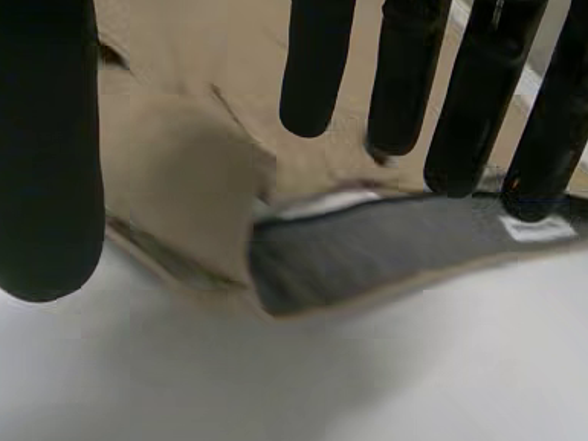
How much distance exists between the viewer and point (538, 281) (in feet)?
1.213

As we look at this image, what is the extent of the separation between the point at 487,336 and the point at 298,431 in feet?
0.429

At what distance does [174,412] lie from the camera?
0.232 metres

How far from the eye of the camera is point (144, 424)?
0.738ft

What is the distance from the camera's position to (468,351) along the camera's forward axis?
311 mm

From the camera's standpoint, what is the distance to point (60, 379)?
0.732ft

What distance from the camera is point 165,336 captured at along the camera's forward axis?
0.249 metres

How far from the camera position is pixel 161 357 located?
0.797 feet

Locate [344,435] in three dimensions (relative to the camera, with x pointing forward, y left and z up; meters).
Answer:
(0.255, -0.022, -0.093)

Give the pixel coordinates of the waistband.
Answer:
(402, 252)

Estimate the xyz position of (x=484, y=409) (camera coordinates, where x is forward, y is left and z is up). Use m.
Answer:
(0.293, -0.096, -0.095)

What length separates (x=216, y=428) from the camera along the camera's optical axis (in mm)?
235
